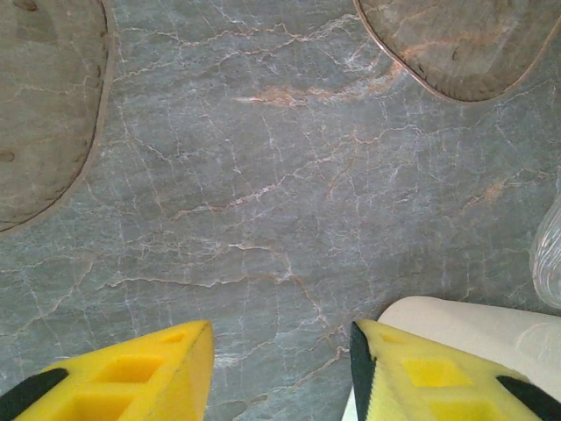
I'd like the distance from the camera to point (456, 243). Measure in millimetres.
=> About 237 millimetres.
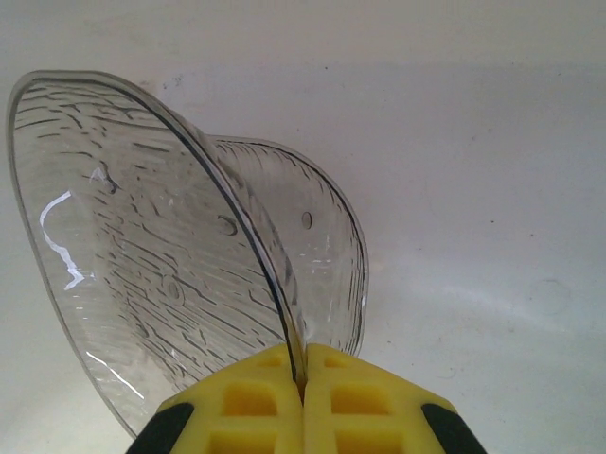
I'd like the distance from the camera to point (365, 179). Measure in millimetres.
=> About 174 millimetres.
